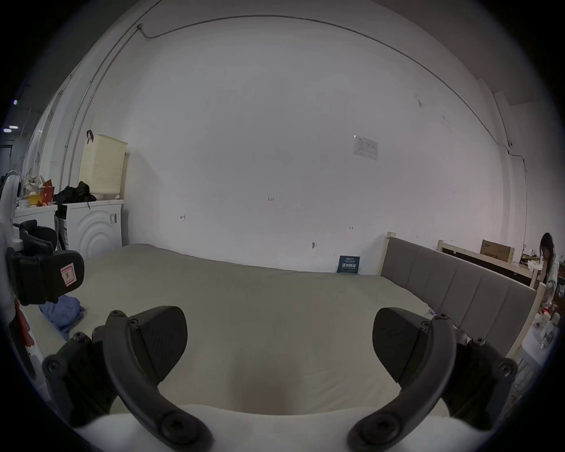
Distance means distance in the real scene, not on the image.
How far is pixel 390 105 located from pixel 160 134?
201.8 cm

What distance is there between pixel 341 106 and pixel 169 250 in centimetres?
176.9

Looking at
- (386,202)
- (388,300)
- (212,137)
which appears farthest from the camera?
(386,202)

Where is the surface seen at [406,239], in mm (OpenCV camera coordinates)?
(1100, 113, 1218)

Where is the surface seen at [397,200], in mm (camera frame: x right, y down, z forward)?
(949, -214, 1170)

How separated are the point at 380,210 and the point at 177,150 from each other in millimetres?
1641

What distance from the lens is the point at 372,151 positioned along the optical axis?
1110 millimetres

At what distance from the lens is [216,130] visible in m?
1.024

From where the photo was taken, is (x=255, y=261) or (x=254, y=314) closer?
(x=254, y=314)

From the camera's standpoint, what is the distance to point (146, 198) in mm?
1053

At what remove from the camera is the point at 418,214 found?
1.199m

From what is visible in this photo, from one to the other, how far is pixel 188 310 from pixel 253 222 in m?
0.718

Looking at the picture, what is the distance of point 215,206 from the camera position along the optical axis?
3.606 ft

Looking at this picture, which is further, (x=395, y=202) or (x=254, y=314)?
(x=395, y=202)

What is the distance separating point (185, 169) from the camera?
1.051 meters

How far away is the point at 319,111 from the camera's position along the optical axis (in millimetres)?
1046

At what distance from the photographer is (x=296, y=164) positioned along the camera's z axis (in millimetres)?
1094

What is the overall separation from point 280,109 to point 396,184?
1.089 meters

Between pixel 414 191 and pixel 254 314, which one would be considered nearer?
pixel 254 314

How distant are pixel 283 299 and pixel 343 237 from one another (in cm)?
68.4

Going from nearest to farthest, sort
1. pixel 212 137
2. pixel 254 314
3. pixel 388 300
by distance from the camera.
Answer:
pixel 254 314, pixel 388 300, pixel 212 137

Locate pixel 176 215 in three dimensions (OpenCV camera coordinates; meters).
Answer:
(-0.797, -0.081, 1.090)

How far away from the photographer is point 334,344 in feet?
1.469
